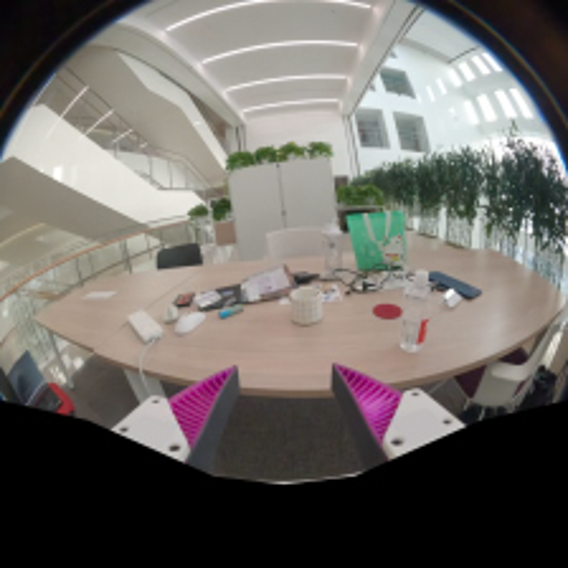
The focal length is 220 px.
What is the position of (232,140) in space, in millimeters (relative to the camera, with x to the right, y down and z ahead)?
(-2140, -5698, 7376)

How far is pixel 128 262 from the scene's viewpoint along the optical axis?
377.9cm

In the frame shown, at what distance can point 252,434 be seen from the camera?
105.6 cm

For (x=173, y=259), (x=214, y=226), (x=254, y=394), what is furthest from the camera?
(x=214, y=226)

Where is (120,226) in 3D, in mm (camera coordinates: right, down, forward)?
(-3242, -1096, 3341)

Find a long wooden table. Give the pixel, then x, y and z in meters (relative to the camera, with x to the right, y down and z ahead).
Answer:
(267, 346), at (-0.043, 0.151, 0.514)

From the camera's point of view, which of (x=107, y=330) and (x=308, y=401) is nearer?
(x=107, y=330)

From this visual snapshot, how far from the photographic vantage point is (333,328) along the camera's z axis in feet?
1.824

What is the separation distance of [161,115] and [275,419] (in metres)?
6.375

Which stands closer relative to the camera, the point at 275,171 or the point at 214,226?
the point at 275,171

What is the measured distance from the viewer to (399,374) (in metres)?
0.361

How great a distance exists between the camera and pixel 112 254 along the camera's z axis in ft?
11.549

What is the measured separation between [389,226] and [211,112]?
847.2cm

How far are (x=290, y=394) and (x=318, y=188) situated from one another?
3100mm

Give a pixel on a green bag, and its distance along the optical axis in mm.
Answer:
[376,239], 871 mm

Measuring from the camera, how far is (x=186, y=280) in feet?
3.677

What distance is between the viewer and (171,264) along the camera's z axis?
68.70 inches

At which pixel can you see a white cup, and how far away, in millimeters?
[308,303], 566 millimeters

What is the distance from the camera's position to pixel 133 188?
129.45 inches

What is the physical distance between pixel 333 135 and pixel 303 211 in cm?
578.7
